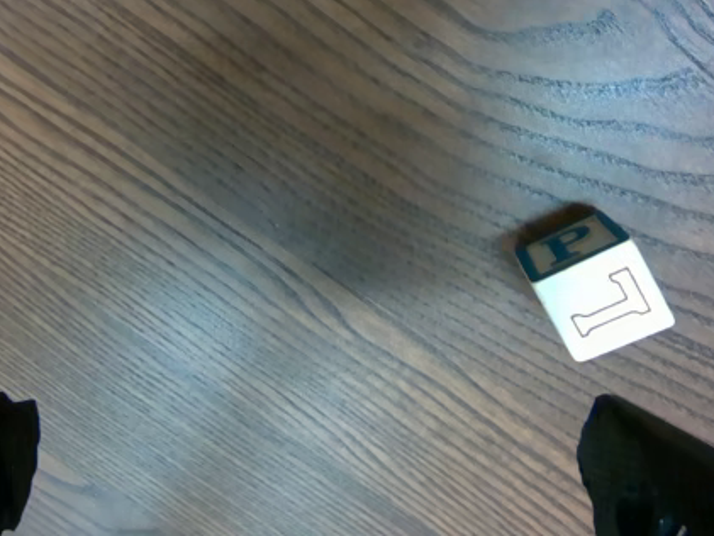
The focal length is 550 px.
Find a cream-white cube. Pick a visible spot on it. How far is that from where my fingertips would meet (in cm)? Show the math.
Where the fingertips would meet: pixel (281, 427), depth: about 9.5 cm
Cream-white cube: pixel (584, 267), depth: about 15.6 cm
Ahead = object depth - fingertip depth = 15.6 - 9.5 = 6.1 cm
Right of the fingertips: about 8.6 cm
Down from the fingertips: about -2.4 cm
Straight-line distance = sqrt(ahead^2 + right^2 + down^2) = sqrt(6.1^2 + 8.6^2 + (-2.4)^2) = 10.8 cm
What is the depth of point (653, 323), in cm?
15.7
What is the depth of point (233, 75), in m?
0.189
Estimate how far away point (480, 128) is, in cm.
17.9
